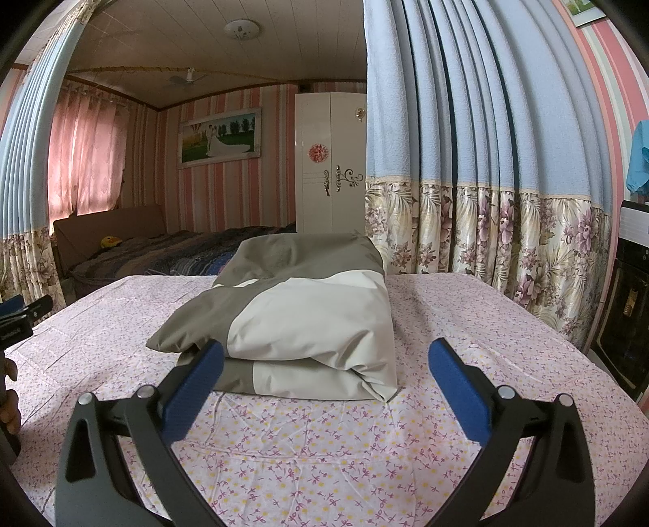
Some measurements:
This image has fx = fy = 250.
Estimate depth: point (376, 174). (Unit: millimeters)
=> 614 mm.
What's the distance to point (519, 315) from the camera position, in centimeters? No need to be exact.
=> 34 cm.
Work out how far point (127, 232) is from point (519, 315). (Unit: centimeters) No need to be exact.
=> 360 cm.
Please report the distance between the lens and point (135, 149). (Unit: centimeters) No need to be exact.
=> 245 cm.
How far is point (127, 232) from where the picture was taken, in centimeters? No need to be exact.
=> 243 cm.
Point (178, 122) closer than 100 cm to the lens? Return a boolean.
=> False
